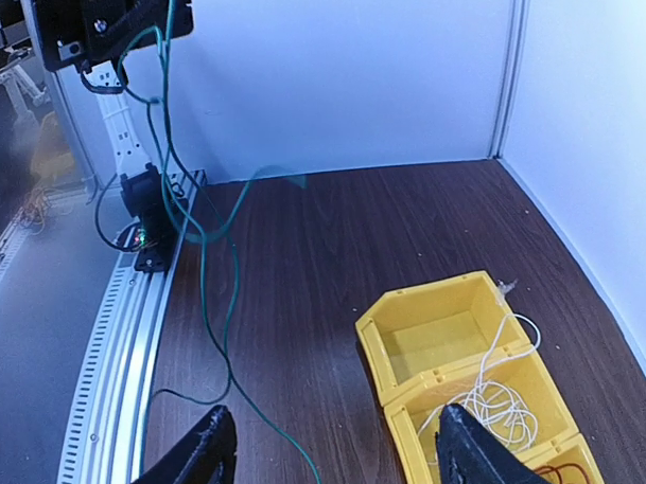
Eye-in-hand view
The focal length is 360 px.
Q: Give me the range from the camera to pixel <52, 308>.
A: It's 51.8 cm away.
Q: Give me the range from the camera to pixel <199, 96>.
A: It's 67.3 cm away.
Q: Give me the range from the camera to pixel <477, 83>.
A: It's 70.7 cm away.
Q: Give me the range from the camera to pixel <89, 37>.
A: It's 14.7 cm away.
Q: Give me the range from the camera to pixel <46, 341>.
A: It's 46.8 cm away.
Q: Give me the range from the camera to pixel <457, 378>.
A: It's 33.6 cm away.
